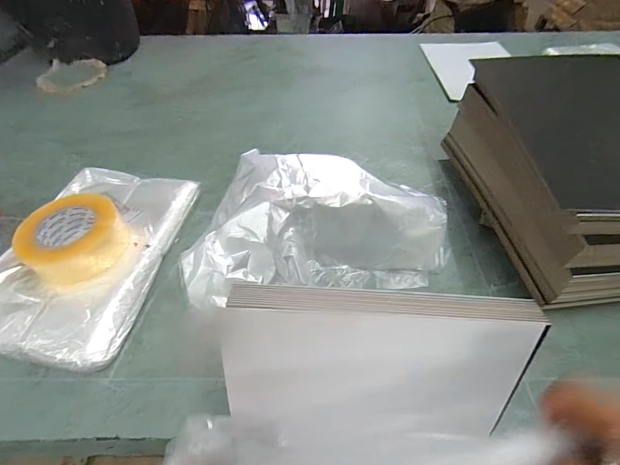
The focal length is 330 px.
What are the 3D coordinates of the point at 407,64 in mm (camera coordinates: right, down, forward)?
(298, -511, 1015)

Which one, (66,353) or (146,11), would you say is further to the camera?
(146,11)

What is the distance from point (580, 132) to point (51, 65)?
1383 millimetres

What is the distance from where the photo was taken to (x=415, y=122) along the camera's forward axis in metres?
0.79

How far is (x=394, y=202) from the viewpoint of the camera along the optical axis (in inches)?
18.11

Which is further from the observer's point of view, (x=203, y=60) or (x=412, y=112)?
(x=203, y=60)

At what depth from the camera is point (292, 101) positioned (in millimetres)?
868

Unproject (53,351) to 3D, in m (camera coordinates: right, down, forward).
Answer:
(-0.318, 0.147, 0.412)

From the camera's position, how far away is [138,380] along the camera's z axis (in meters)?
0.42

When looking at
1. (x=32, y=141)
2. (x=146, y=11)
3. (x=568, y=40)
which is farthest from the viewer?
(x=146, y=11)

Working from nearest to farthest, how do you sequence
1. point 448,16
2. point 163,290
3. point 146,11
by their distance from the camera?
point 163,290 → point 448,16 → point 146,11

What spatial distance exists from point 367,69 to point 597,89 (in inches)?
23.82

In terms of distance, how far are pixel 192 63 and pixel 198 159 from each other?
518 mm

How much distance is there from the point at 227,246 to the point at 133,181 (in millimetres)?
271

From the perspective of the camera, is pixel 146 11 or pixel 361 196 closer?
pixel 361 196

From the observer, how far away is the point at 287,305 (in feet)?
0.96

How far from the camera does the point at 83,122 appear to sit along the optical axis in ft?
2.73

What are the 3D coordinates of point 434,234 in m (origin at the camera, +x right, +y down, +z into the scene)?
(0.179, 0.002, 0.476)

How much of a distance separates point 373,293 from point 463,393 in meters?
0.12

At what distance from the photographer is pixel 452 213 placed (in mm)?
591

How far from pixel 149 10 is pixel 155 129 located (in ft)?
5.73

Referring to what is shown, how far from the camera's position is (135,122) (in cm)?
82.4

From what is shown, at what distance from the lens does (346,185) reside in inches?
18.45
